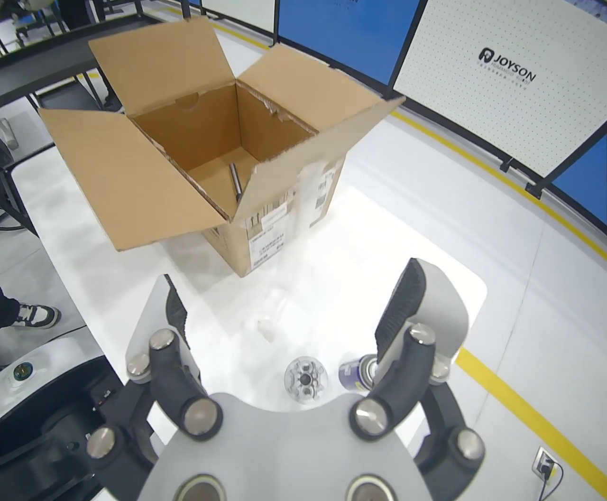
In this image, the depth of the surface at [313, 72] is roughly 0.429 meters.
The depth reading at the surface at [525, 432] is 0.885 meters.
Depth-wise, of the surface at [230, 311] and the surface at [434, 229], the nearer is the surface at [230, 311].
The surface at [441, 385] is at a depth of 0.073 meters.
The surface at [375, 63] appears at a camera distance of 1.920 meters.
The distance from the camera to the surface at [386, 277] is 0.443 meters.
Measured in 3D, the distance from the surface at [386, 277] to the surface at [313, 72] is 0.426 meters.
